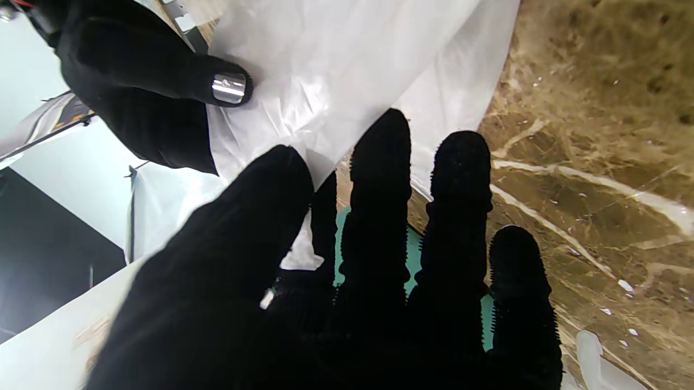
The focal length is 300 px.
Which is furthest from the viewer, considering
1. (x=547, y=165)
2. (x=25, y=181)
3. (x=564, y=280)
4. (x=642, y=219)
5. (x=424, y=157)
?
(x=25, y=181)

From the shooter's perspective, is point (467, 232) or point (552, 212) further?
point (552, 212)

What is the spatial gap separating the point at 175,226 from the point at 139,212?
0.547 m

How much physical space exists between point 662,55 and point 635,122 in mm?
21

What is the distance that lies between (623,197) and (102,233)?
149.45 inches

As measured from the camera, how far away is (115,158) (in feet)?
8.244

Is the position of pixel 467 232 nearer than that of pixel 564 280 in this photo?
Yes

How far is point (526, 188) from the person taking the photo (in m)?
0.146

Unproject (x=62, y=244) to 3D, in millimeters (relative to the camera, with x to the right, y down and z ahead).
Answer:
(-2534, 392, 2562)

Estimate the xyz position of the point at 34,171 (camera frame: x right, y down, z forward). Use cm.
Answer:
(-256.7, -23.0, 236.0)

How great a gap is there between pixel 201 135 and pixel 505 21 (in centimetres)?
16.5

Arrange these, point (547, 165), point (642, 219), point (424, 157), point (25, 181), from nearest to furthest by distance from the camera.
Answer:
point (642, 219)
point (547, 165)
point (424, 157)
point (25, 181)

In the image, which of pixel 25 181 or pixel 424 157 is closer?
pixel 424 157

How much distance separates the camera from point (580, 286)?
0.510ft

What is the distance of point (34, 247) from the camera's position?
92.99 inches

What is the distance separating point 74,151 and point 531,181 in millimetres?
3242

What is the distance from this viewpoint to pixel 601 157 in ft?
0.349

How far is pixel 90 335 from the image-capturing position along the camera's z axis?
79.0 cm

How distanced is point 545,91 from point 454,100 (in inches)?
1.82

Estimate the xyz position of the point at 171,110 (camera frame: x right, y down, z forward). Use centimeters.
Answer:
(-10.4, -5.1, 17.0)

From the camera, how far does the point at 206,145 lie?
0.177 meters

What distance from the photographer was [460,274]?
0.298ft

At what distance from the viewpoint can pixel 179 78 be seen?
0.130m
